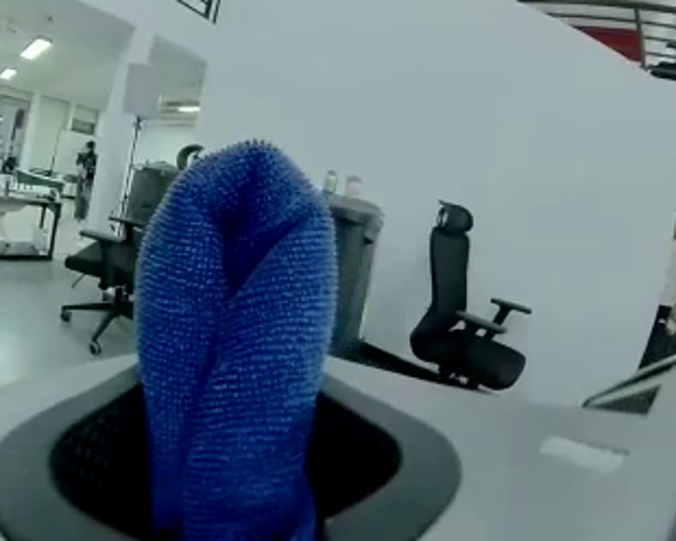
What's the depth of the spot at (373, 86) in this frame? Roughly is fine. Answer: 225 centimetres
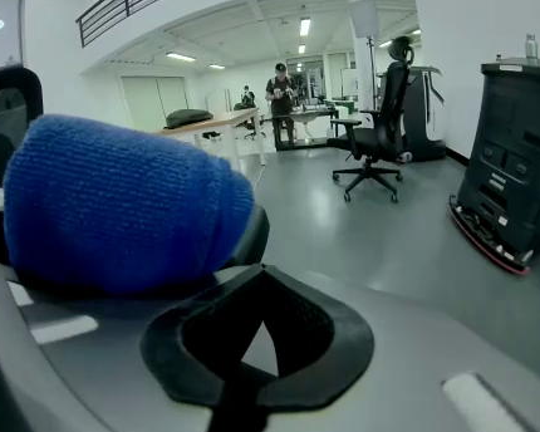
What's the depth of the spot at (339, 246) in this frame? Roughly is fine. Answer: 116 centimetres
